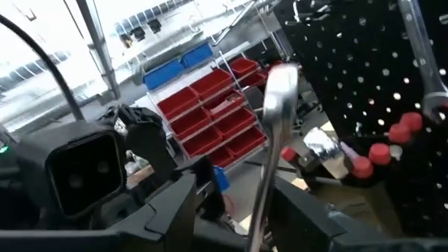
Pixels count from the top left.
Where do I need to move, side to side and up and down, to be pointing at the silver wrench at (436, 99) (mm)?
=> 151 to the right / 21 up
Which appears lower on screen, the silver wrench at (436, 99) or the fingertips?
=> the fingertips
